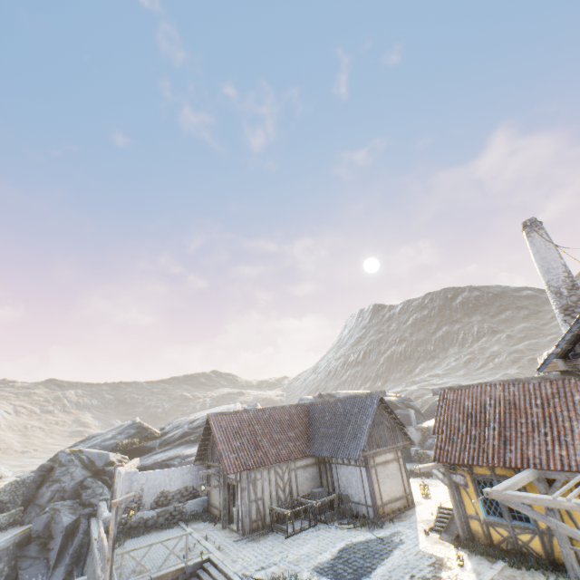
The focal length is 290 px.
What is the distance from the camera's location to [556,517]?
921 cm

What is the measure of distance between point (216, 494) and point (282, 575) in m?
8.78

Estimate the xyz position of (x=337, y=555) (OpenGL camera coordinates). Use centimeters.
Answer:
(194, -1083, -1180)

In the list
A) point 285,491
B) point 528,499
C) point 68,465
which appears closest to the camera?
point 528,499

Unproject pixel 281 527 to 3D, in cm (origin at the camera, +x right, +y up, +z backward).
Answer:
(-43, -1184, -1444)

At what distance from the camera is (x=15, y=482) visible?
2378cm

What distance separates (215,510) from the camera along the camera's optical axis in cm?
1798

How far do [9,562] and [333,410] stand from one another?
906 inches

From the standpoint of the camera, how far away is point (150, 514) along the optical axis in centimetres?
1772

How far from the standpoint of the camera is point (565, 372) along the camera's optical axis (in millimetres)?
7734

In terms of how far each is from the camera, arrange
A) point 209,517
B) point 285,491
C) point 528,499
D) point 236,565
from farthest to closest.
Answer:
point 209,517 → point 285,491 → point 236,565 → point 528,499

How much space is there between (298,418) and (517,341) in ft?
255

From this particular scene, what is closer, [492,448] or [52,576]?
[492,448]

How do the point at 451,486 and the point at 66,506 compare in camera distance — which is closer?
the point at 451,486

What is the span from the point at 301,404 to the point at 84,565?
17205 mm

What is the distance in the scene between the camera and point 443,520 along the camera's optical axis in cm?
1295

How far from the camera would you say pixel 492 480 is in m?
11.0

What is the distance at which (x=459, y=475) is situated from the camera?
11516 millimetres

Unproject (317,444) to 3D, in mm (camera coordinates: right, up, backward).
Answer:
(1725, -9641, -18094)

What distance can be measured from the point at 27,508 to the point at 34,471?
15.3 ft

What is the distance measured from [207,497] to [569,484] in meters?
19.1

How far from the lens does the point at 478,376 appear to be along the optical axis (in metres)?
62.3
